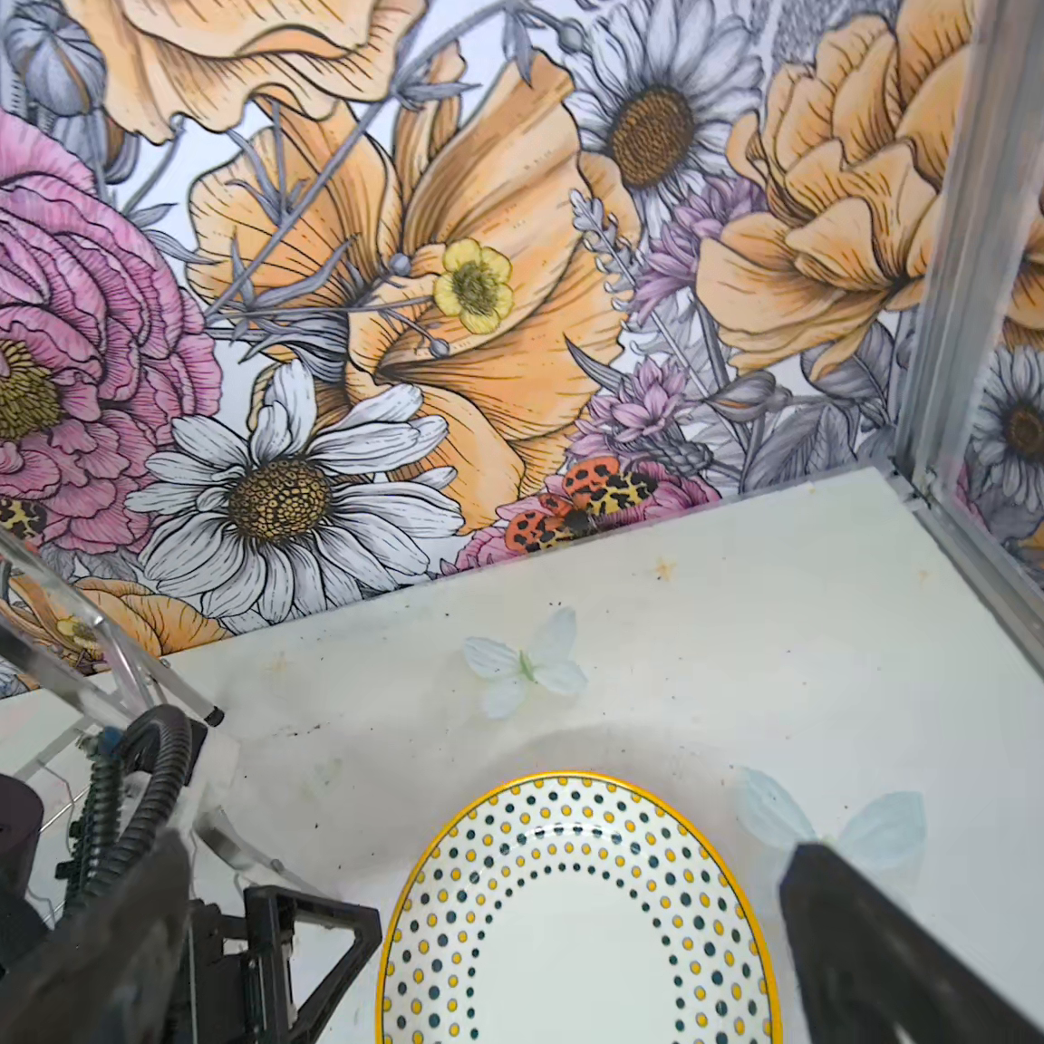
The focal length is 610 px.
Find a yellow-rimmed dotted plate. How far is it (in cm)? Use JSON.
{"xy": [573, 924], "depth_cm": 38.1}
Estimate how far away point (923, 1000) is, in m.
0.07
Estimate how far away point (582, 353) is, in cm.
49.4
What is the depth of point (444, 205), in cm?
41.2
